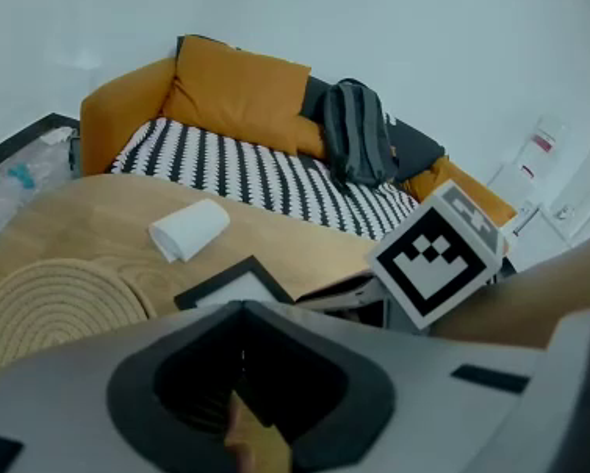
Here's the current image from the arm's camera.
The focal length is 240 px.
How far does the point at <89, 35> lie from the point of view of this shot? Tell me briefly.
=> 0.555 m or so.
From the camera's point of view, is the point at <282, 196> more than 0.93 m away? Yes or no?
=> no
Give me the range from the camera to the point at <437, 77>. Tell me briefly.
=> About 1.014 m from the camera.
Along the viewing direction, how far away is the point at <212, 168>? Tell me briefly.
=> Around 0.618 m.
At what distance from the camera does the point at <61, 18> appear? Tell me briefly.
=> Approximately 0.438 m.
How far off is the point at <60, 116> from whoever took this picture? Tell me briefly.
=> It's about 0.745 m away.
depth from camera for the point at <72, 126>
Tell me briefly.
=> It's 0.800 m away.
